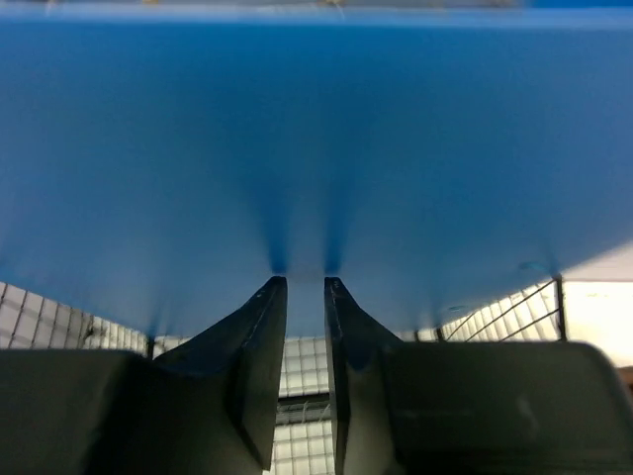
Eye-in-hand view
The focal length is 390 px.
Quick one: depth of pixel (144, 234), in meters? 0.113
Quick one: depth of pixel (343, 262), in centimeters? 13.9
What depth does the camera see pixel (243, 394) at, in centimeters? 8.5
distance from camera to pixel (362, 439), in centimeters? 6.3
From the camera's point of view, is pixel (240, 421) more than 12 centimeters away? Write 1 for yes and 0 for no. 0
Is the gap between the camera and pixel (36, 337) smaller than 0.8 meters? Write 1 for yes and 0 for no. 1
